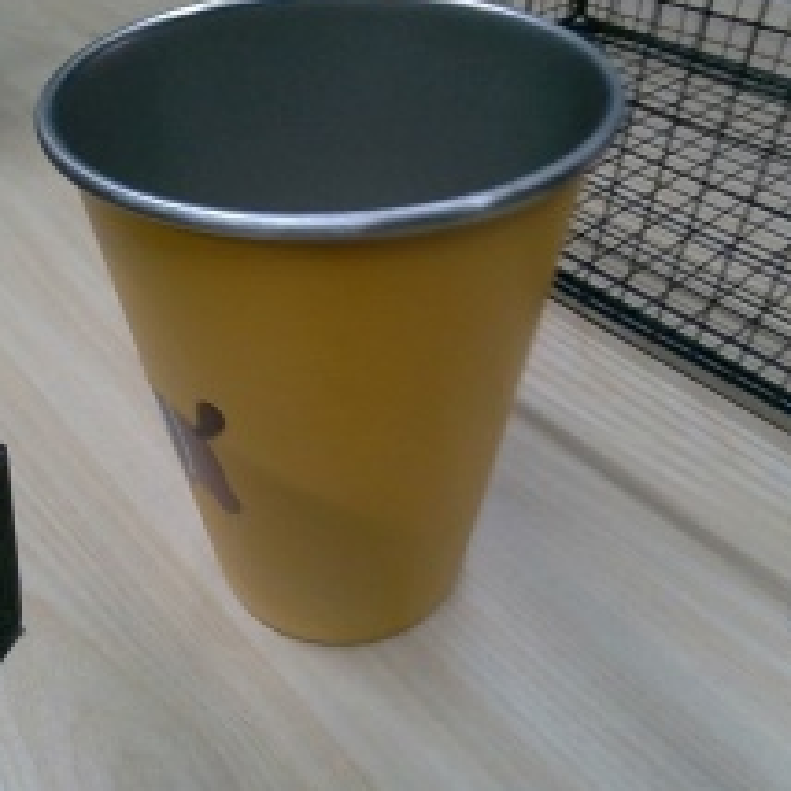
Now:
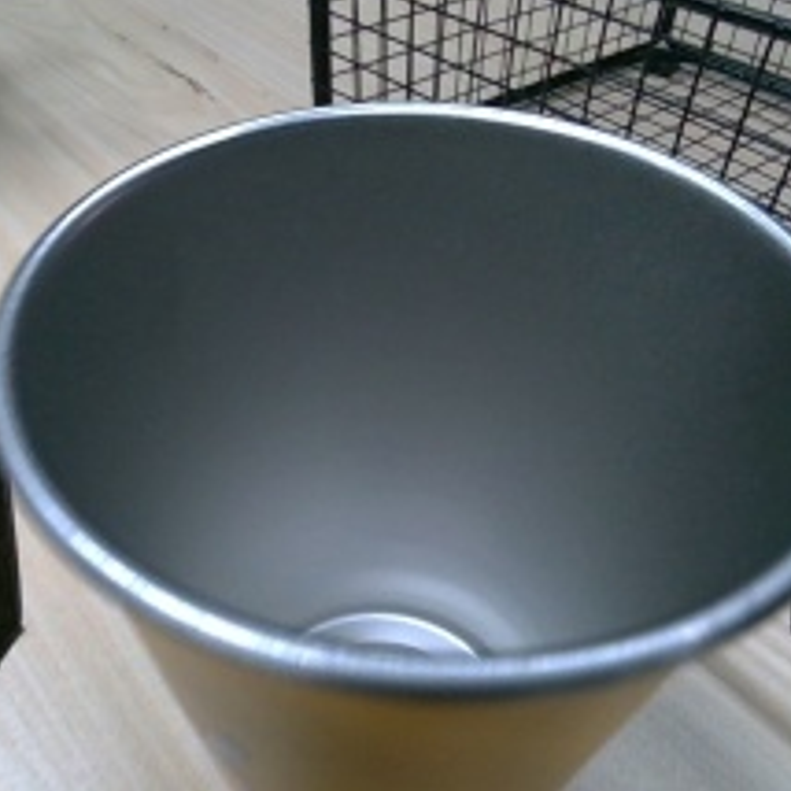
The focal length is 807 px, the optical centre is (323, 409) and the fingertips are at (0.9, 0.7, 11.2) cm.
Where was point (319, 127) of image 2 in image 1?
[265, 6]
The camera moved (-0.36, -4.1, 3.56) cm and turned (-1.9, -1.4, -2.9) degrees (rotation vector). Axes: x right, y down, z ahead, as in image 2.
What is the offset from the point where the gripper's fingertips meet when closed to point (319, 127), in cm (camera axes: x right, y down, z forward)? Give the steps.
Same point in image 1: (265, 6)
Lens distortion: small
With the camera's turn undone = (265, 6) rotated by (1.9, 1.4, 2.9) degrees = (305, -29)
Parallax in y = -29 - 127 = -156 px
Pixels from centre = -29 - 409 = -438 px
Depth = (focal length * move down - pixels from centre * move ahead) / parallax = (807 * (-4.1) - (-438) * 3.56) / (-156) = (-3308.7 - (-1559.28)) / (-156) = -1749.42 / (-156) = 11.2 cm
Right of the camera = (x - centre x) * depth / focal length = (319 - 323) * 11.2 / 807 = -0.1 cm
Down from the camera = (y - centre y) * depth / focal length = (127 - 409) * 11.2 / 807 = -3.9 cm
Offset = (right, down, depth) - fingertips = (-0.1, -3.9, 11.2) - (0.9, 0.7, 11.2) = (-1.0, -4.6, 0.0) cm
Between the fingers? no
